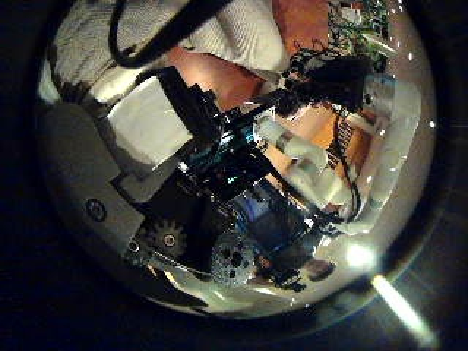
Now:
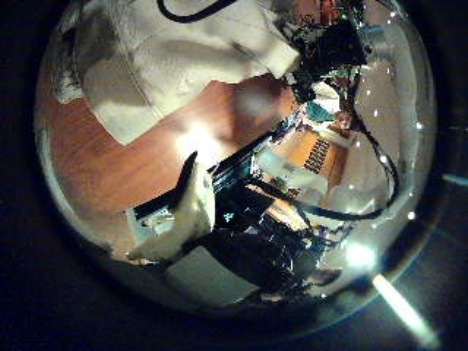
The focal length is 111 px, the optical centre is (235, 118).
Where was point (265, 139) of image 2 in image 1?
[267, 109]
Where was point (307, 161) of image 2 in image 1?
[330, 144]
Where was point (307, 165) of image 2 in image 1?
[330, 149]
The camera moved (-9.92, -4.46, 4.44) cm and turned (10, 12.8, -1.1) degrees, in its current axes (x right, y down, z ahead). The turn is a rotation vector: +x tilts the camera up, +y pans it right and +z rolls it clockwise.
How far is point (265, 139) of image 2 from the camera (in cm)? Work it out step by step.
In image 1: (267, 109)
Lens distortion: small
With the camera's turn undone = (267, 109) rotated by (-10, -12.8, 1.1) degrees = (241, 129)
Parallax in x = 241 - 265 = -24 px
Pixels from centre = 241 - 235 = 6 px
Depth = (focal length · move right - pixels from centre · move ahead) / parallax = (111 · (-9.92) - 6 · 4.44) / (-24) = (-1101.12 - 26.64) / (-24) = -1127.76 / (-24) = 47.0 cm
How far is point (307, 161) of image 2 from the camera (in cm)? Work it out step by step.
In image 1: (330, 144)
Lens distortion: too large to triangulate
Estimated depth ≈ 450.5 cm
